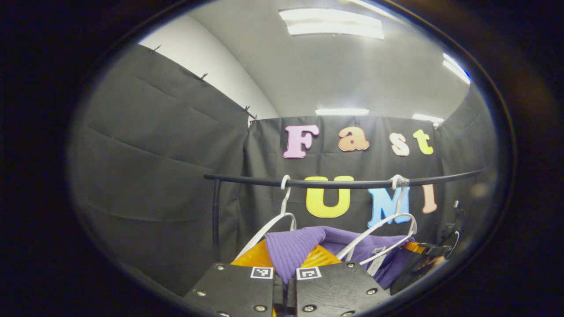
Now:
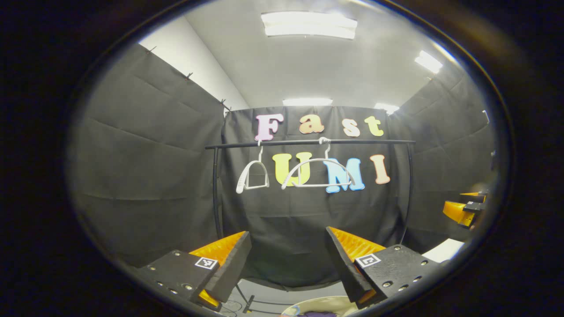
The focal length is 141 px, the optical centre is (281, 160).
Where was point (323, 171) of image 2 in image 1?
[366, 201]
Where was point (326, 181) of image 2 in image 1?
[369, 214]
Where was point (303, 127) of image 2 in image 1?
[343, 142]
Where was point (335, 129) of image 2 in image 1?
[382, 146]
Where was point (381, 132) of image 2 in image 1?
[431, 149]
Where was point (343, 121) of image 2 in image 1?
[390, 136]
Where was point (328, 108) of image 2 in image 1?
[371, 119]
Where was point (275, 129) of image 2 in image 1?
[308, 144]
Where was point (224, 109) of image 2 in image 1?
[248, 117]
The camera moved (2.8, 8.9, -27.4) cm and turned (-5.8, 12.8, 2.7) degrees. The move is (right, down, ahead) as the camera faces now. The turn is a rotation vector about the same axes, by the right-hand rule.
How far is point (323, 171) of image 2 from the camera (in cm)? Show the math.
Match in image 1: (366, 201)
Lens distortion: too large to triangulate
Depth by eye: about 119.4 cm
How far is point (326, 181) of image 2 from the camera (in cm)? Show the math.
Match in image 1: (369, 214)
Lens distortion: too large to triangulate
Depth by eye: about 116.0 cm
